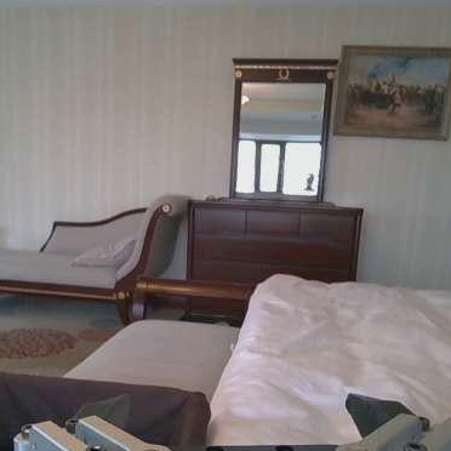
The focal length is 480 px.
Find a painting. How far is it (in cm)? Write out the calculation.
Position in the image: (397, 91)
Endpoints: (395, 136), (400, 47)
Apparent size = sqrt((400 - 395)^2 + (136 - 47)^2) = 89 px
Real size ≈ 59.3 cm
Distance = focal length * real size / apparent size = 480 * 59.3 / 89 = 319.8 cm
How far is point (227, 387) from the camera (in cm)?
76.1
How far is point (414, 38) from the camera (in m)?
3.28
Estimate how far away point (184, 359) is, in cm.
136.9
